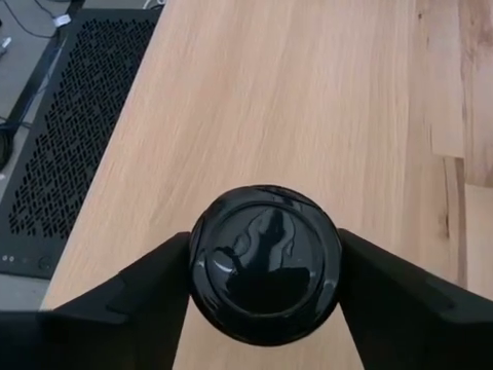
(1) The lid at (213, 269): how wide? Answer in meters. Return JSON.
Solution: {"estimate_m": 0.039}
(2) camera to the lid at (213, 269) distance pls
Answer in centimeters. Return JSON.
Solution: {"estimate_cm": 8.7}
